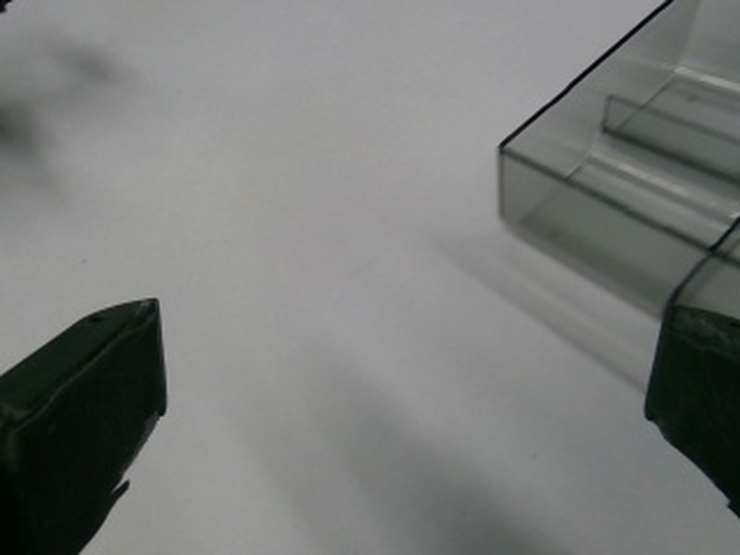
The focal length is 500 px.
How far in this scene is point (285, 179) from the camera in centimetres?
23.6

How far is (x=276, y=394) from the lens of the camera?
0.174 m

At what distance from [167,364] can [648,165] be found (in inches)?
7.85

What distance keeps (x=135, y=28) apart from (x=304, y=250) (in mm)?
283

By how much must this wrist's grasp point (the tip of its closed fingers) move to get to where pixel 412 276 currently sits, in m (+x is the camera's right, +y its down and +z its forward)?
(0.011, -0.007, 0.077)

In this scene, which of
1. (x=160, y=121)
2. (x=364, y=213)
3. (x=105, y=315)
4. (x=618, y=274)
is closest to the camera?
(x=105, y=315)

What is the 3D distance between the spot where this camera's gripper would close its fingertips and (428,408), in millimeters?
61

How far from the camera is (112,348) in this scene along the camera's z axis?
0.229 feet

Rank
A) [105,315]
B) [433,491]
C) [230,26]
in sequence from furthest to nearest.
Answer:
[230,26], [433,491], [105,315]

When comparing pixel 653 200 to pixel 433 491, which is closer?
pixel 433 491

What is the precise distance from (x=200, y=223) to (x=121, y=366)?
17.0cm

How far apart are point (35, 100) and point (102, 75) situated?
0.170ft

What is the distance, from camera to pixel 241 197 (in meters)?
0.236

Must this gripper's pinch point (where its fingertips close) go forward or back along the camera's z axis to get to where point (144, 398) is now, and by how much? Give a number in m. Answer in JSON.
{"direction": "back", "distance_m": 0.035}

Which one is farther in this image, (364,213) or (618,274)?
(364,213)

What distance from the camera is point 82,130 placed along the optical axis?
0.303 meters

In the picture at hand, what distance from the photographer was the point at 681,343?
81 mm

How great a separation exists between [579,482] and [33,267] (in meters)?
0.252

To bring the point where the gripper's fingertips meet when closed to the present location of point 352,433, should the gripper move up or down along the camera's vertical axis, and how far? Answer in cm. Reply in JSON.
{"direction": "down", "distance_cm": 4.4}

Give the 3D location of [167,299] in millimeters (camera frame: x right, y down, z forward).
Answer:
(-86, 9, 210)

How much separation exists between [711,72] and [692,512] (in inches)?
7.06

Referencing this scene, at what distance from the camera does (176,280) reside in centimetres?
21.5

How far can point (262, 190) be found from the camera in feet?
0.771

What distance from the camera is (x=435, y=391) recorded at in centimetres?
16.3

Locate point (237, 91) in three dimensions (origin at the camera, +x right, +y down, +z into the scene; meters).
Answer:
(-0.077, -0.108, 0.289)

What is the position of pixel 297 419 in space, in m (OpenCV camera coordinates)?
(-0.024, 0.048, 0.167)

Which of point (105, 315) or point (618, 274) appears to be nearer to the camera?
point (105, 315)
